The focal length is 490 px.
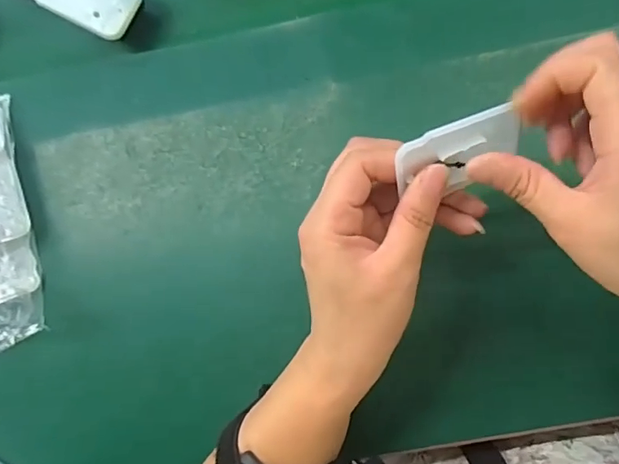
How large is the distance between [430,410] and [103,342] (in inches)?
8.94

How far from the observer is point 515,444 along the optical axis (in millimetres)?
341

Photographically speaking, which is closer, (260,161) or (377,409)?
(377,409)

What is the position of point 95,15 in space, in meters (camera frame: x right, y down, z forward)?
(-0.133, -0.140, 0.363)

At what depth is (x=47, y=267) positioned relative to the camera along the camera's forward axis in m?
0.380

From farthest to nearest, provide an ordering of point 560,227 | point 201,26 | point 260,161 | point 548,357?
1. point 201,26
2. point 260,161
3. point 548,357
4. point 560,227

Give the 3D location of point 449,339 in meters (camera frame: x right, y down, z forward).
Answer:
(0.092, 0.070, 0.305)

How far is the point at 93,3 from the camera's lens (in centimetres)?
36.2

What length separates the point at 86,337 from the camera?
37.4cm

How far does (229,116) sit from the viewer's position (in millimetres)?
352

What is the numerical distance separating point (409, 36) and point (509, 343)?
228 millimetres

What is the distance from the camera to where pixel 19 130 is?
15.35 inches

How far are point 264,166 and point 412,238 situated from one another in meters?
0.149

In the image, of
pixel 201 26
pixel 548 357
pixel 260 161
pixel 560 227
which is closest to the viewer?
pixel 560 227

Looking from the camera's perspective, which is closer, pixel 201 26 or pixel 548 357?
pixel 548 357

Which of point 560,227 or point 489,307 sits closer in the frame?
point 560,227

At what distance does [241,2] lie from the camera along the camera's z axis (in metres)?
0.380

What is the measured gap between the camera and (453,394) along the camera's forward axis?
0.992ft

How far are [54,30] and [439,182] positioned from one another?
322mm

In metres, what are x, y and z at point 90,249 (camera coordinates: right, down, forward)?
(-0.142, 0.013, 0.374)

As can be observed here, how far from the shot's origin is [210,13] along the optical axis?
1.270ft

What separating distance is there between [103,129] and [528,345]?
0.323 meters

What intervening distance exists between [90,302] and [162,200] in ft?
0.285
